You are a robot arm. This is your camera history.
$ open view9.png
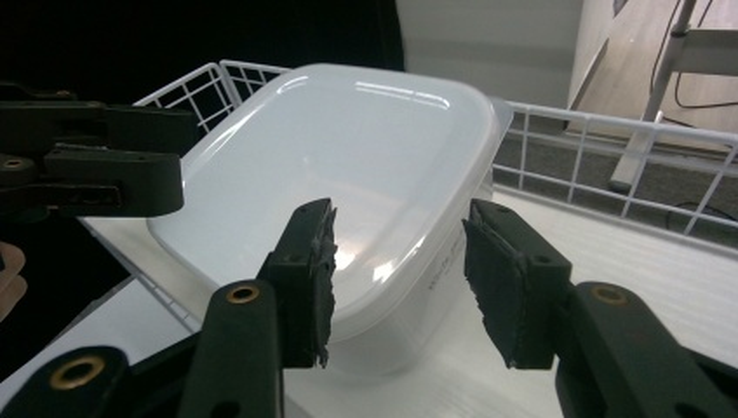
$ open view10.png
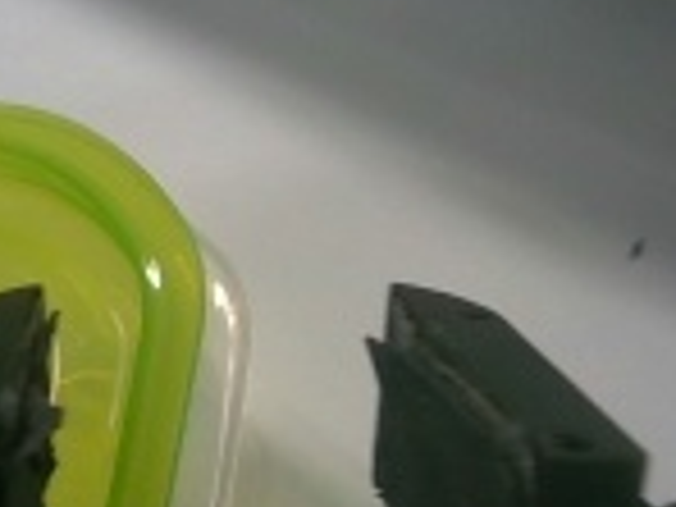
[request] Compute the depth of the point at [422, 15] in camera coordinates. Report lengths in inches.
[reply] 7.9
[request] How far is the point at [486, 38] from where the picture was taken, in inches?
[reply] 7.6
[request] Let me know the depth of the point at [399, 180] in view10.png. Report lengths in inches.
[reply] 7.3
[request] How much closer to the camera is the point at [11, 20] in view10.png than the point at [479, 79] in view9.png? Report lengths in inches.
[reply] 57.3
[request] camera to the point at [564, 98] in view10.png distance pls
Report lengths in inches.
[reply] 7.2
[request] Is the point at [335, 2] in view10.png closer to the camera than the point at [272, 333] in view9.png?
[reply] No
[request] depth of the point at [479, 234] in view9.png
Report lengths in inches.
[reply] 3.2
